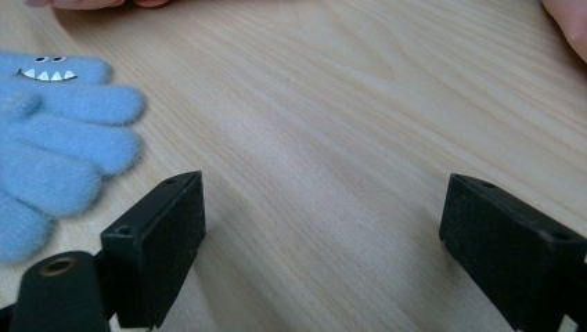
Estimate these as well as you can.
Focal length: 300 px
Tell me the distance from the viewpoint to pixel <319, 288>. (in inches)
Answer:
~3.7 inches
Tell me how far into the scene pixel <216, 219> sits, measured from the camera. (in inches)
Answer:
~4.2 inches
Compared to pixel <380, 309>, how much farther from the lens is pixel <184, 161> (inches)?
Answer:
~1.0 inches
